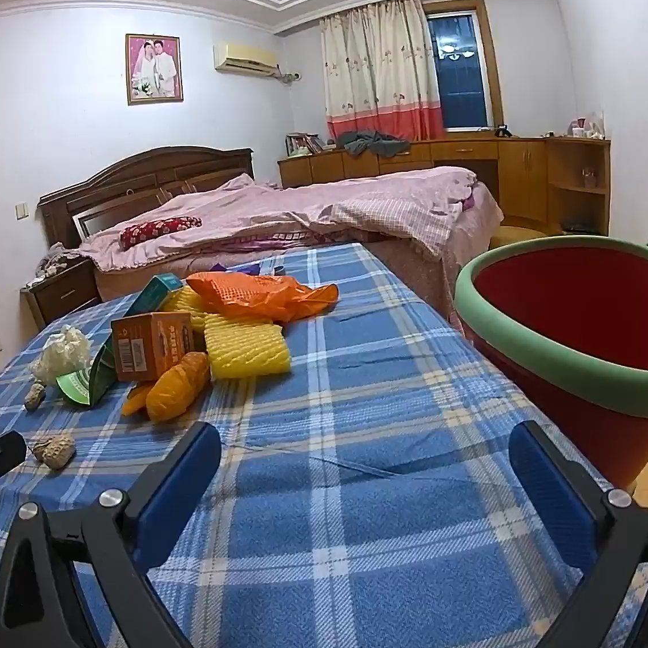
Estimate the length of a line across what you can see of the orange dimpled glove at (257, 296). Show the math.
True span ~ 12.2 cm
Edges: (196, 292), (335, 303)
Span in the image = sqrt((335 - 196)**2 + (303 - 292)**2) = 139 px
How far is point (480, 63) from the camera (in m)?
2.595
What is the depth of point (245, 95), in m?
2.840
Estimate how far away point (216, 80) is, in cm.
246.6
